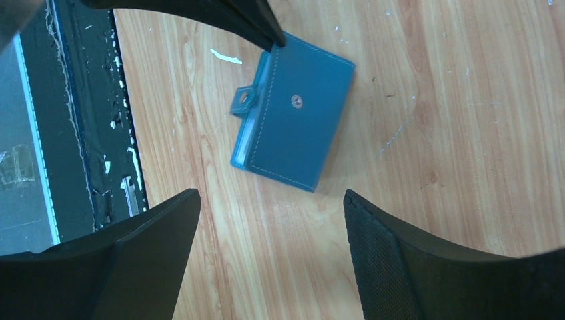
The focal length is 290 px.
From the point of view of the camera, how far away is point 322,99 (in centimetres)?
19.8

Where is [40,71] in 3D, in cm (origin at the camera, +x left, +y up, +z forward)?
(25.9, 9.4, 30.8)

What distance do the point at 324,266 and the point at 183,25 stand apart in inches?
9.96

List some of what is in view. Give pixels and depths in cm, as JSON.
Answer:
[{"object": "card holder", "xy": [293, 127], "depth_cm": 18.8}]

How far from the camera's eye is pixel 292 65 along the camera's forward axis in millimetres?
184

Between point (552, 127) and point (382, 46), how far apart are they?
0.430 feet

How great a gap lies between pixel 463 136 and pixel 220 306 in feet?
0.841

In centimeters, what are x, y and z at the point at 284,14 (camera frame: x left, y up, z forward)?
(-0.4, 12.2, 24.3)

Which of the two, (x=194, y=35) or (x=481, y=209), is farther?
(x=194, y=35)

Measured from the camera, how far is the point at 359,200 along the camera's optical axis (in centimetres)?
12.6

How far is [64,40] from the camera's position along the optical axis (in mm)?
300

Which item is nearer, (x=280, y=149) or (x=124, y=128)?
(x=280, y=149)

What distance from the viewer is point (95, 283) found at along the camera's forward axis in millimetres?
68

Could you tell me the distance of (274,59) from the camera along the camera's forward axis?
6.97 inches

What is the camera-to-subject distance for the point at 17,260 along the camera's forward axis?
50 millimetres

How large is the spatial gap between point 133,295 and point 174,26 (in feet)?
0.834

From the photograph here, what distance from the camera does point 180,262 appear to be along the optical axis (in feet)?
0.404
